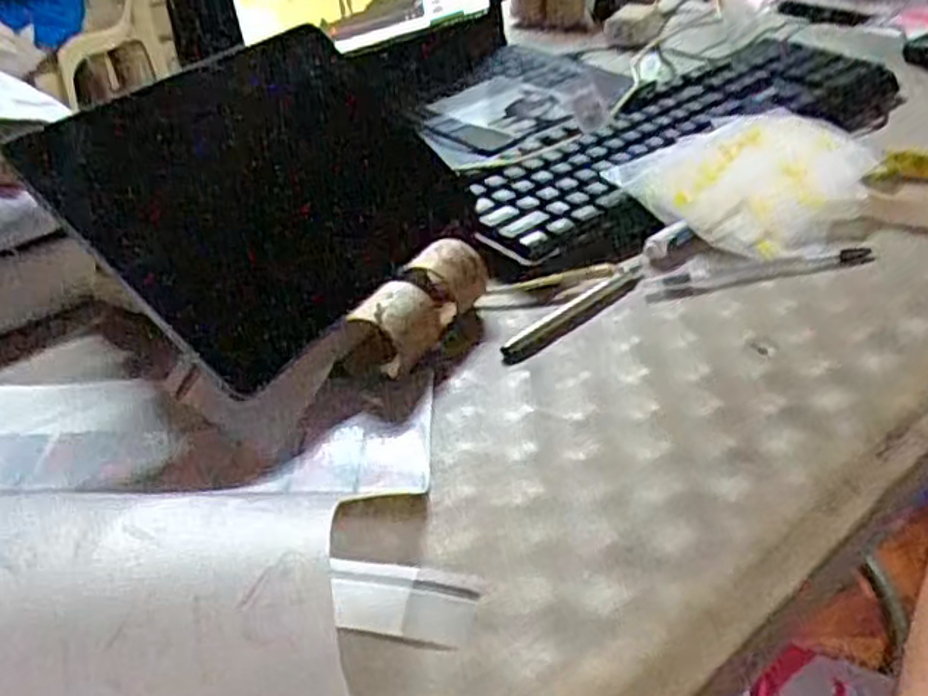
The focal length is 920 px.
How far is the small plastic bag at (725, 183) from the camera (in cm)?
66.9
